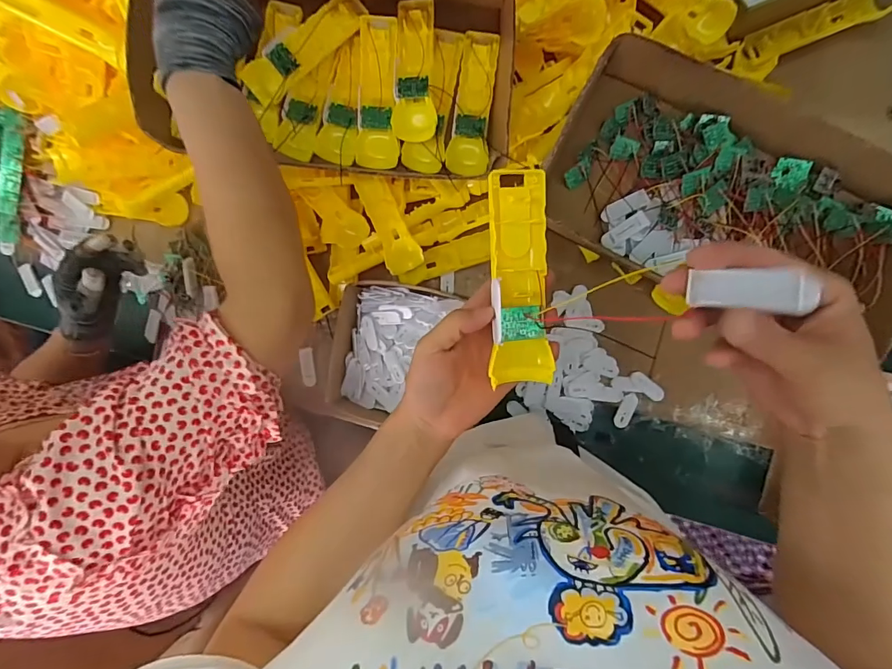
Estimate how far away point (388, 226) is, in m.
0.58
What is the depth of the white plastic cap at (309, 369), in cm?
66.6
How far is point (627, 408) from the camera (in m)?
0.60
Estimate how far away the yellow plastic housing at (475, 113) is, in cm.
53.4
